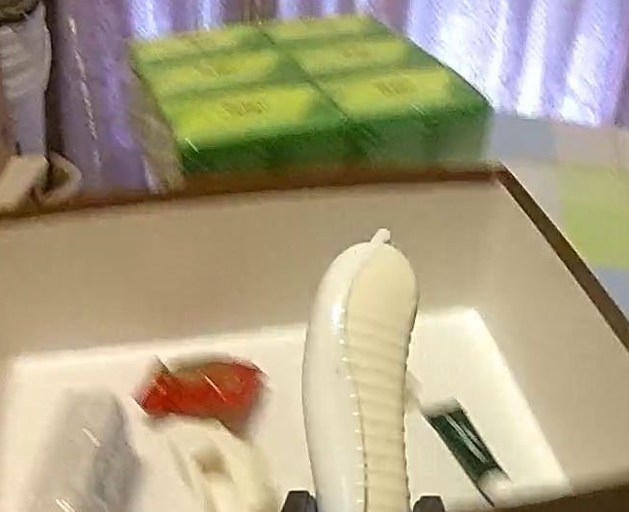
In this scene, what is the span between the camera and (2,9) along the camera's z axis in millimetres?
1330

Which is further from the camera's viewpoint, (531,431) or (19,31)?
(19,31)

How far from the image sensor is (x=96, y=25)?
164.5 cm

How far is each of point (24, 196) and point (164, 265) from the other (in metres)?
1.03

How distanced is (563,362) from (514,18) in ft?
4.43

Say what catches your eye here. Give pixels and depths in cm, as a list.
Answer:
- white brush (363,395): 14.6 cm
- box (601,317): 34.5 cm

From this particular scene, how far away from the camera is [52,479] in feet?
1.05

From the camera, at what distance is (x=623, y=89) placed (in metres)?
1.59

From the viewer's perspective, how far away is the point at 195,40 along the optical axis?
683mm

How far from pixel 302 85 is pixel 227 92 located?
0.06 metres

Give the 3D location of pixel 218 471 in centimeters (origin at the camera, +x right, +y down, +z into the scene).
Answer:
(-5.2, 11.2, 36.8)

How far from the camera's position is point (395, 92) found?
0.59 m

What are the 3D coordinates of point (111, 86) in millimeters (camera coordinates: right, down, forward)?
(-507, -428, 1730)

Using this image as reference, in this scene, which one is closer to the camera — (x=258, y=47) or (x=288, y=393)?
(x=288, y=393)

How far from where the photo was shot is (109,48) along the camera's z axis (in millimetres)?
1676

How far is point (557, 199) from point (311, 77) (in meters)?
0.25

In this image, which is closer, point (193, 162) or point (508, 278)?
point (508, 278)

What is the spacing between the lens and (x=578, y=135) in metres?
0.77
